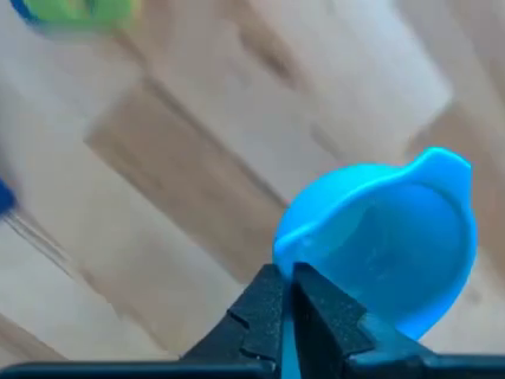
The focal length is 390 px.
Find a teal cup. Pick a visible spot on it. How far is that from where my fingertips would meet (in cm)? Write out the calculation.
Where the fingertips would meet: at (288, 280), depth ≈ 10.9 cm
Teal cup: at (386, 254), depth ≈ 12.8 cm
Ahead = object depth − fingertip depth = 12.8 − 10.9 = 1.9 cm
Right of the fingertips ≈ 3.4 cm
Down from the fingertips ≈ -0.5 cm
Distance = √(ahead² + right² + down²) = √(1.9² + 3.4² + (-0.5)²) = 3.9 cm
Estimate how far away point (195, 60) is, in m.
0.158
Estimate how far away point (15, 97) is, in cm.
15.3
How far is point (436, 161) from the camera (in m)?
0.103
